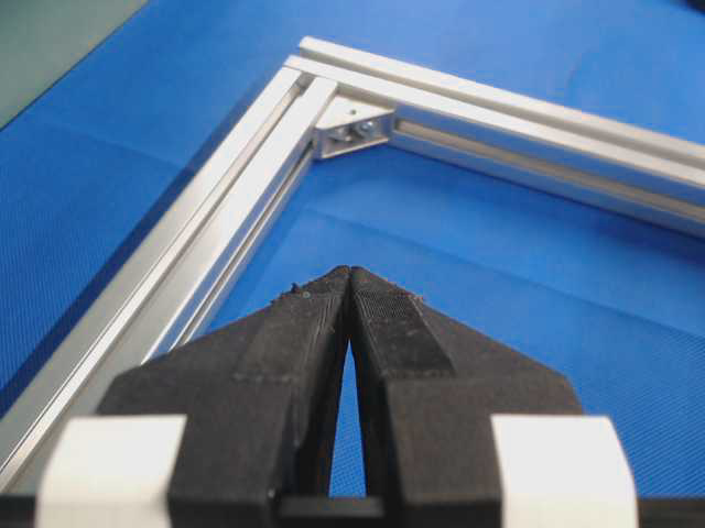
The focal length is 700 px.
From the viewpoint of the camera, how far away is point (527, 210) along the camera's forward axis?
316 millimetres

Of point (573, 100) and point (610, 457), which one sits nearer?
point (610, 457)

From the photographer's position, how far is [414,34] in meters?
0.410

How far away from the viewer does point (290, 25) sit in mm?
406

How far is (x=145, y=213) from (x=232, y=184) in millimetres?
43

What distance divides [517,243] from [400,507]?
0.809 feet

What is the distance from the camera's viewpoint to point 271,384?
80 mm

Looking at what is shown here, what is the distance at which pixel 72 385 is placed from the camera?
20.5cm

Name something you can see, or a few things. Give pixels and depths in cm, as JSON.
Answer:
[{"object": "corner bracket", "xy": [355, 125], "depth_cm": 32.1}]

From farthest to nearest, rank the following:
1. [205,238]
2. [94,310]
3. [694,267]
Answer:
[694,267] → [205,238] → [94,310]

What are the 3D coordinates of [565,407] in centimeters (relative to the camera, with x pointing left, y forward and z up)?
(-2.4, 7.5, -1.6)

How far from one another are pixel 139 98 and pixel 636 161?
23.6 cm

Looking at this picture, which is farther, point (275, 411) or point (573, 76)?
point (573, 76)

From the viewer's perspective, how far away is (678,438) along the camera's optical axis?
0.800ft

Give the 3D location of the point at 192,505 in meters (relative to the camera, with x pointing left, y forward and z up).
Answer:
(0.014, 0.065, -0.023)

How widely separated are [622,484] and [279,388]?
36 mm

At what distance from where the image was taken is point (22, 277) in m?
0.269

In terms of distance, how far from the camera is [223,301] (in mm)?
266
